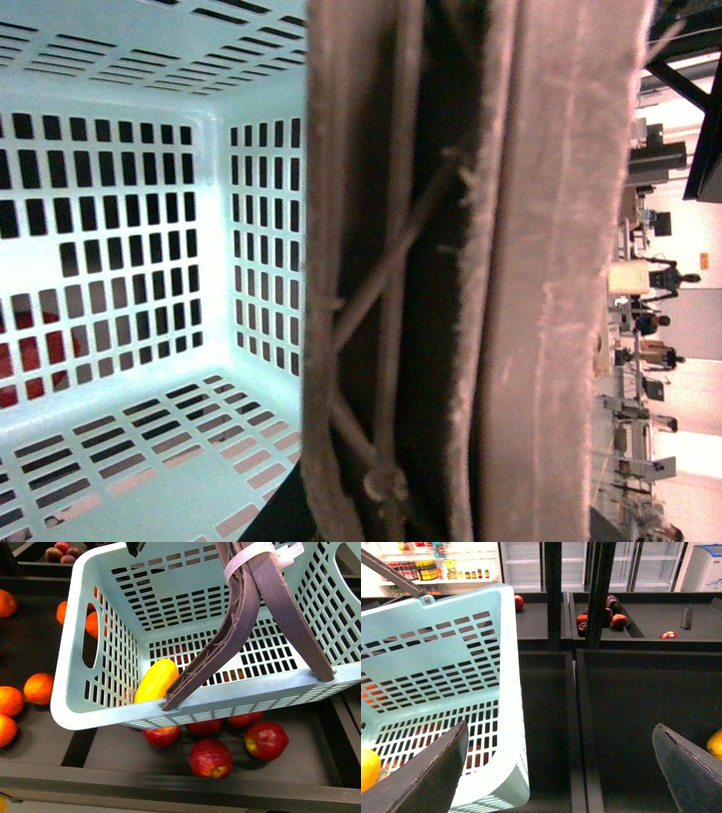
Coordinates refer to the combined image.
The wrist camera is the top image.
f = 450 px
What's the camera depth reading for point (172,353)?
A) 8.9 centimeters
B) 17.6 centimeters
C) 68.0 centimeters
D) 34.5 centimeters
A
